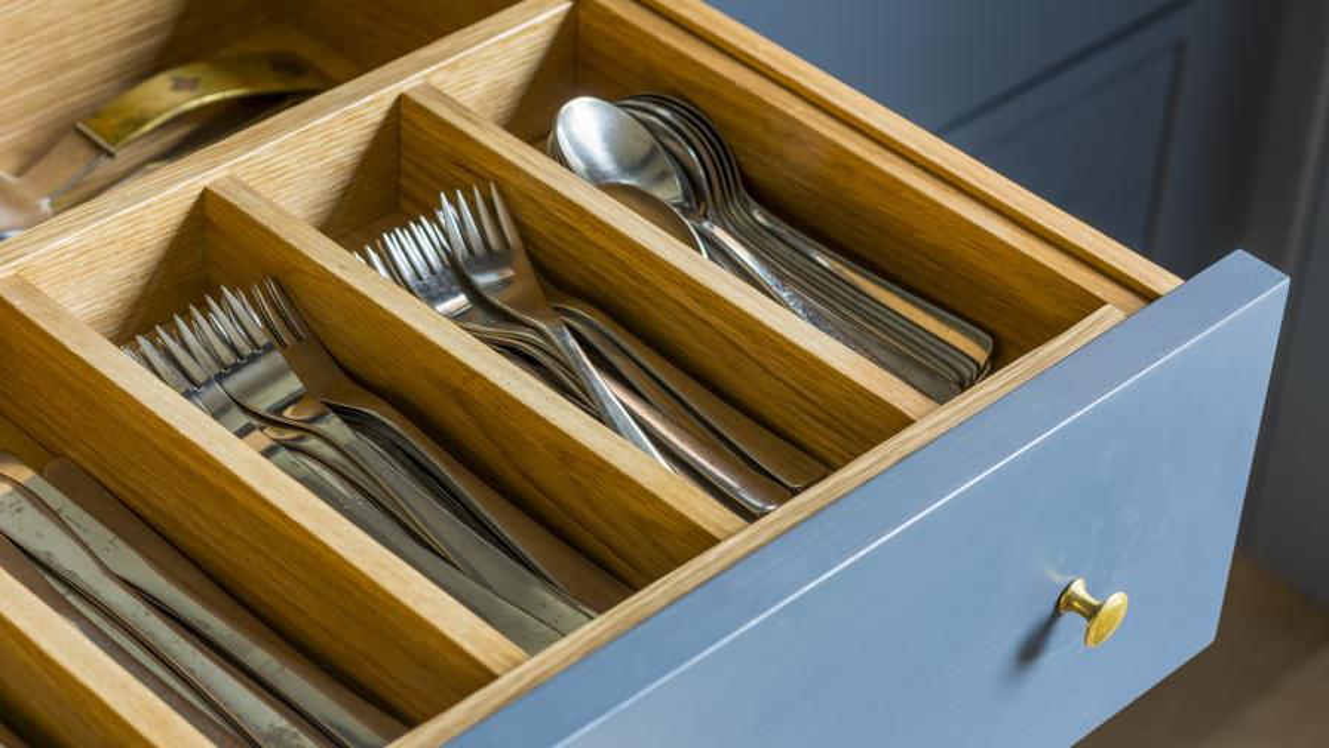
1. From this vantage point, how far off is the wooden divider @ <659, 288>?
around 95.4 centimeters
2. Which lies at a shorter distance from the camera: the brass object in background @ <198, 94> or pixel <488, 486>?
pixel <488, 486>
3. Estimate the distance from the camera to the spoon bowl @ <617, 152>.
around 103.4 centimeters
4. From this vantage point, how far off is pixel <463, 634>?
around 82.3 centimeters
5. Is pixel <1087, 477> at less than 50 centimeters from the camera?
no
